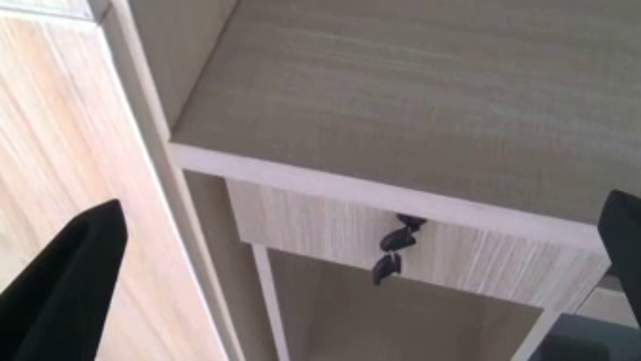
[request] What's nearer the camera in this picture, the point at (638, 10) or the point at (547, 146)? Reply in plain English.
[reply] Checking the point at (638, 10) against the point at (547, 146), the one with less depth is the point at (547, 146).
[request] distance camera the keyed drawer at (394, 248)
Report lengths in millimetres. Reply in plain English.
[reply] The photo places the keyed drawer at (394, 248) at a depth of 460 mm.
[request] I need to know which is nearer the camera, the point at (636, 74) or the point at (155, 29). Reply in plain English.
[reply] Between the point at (636, 74) and the point at (155, 29), the one closer to the camera is the point at (155, 29).
